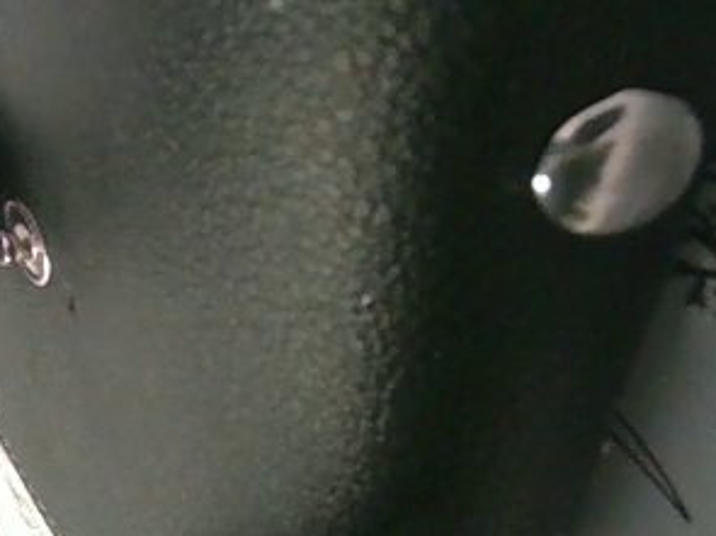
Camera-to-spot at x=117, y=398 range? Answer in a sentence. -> The distance from the camera to the spot at x=117, y=398 is 3.6 inches.
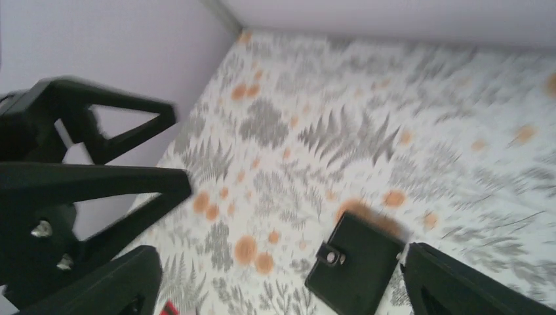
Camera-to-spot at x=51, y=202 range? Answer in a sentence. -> The distance from the camera to the spot at x=51, y=202 is 4.2 inches.
